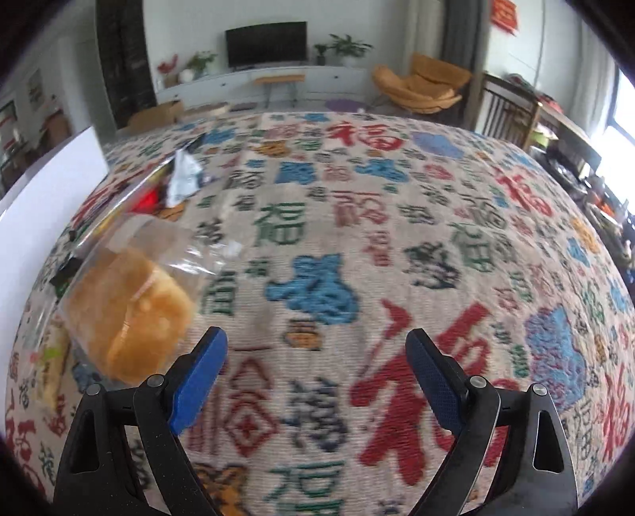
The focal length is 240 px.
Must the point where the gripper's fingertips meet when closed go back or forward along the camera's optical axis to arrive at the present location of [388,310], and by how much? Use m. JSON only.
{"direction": "forward", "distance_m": 0.022}

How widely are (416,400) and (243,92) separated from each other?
109.79 inches

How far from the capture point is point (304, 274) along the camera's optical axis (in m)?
0.169

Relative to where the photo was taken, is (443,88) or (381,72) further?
(381,72)

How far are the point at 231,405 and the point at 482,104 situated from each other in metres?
2.485

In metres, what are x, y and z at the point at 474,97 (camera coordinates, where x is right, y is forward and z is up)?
(1.449, 1.478, 1.491)

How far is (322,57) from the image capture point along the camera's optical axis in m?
1.903

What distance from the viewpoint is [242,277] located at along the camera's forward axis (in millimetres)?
167

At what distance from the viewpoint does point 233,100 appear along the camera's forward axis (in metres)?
2.089

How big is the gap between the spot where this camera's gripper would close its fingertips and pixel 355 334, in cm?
2.8

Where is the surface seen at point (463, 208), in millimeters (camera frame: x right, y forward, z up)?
(160, 223, 58)

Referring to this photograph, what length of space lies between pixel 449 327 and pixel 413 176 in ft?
0.605

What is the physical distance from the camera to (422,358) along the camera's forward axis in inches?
3.49

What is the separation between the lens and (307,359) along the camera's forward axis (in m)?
0.131

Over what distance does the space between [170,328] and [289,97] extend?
2.642 metres

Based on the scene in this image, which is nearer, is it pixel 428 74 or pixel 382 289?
pixel 382 289

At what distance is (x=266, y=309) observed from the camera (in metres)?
0.151

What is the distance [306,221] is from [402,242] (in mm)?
81

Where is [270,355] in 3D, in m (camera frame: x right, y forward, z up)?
(-0.025, 0.132, -0.053)

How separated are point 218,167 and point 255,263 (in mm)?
167

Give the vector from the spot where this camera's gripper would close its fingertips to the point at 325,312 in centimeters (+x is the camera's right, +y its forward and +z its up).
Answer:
(0.6, 2.2, 0.5)

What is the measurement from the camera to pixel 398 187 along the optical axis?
0.238 meters

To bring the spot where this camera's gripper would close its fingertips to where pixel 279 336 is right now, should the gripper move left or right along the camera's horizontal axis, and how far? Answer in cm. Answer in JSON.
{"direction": "left", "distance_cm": 2.1}

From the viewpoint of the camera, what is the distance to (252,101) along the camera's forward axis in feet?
6.951

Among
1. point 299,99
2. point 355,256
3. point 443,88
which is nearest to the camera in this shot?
point 355,256

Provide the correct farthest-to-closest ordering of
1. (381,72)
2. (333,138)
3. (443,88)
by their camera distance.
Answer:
(381,72), (443,88), (333,138)

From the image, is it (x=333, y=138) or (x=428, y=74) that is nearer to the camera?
(x=333, y=138)
